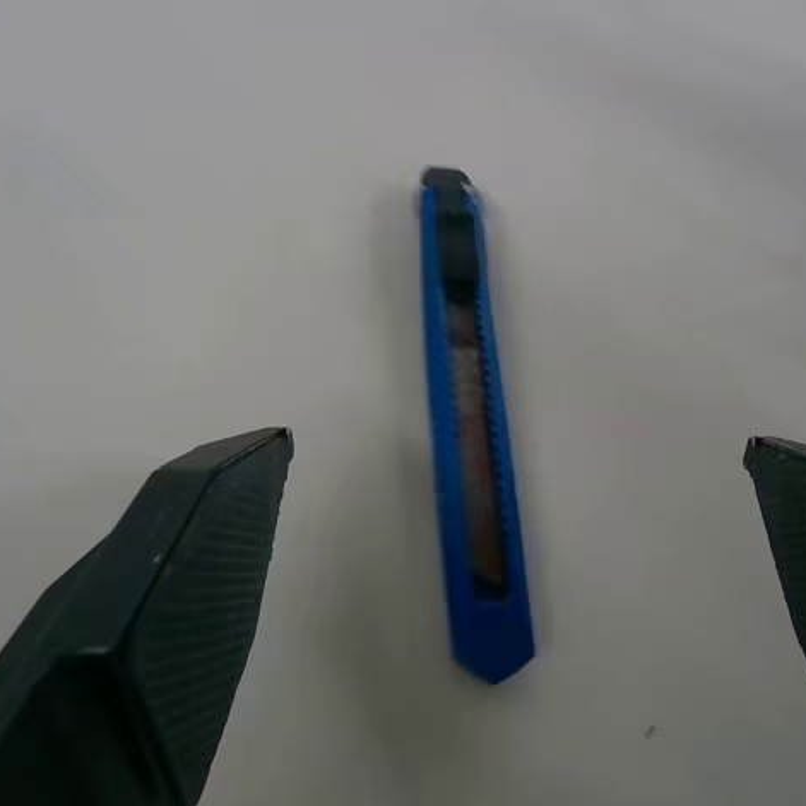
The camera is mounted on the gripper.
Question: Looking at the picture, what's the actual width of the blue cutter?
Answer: About 0.6 inches across.

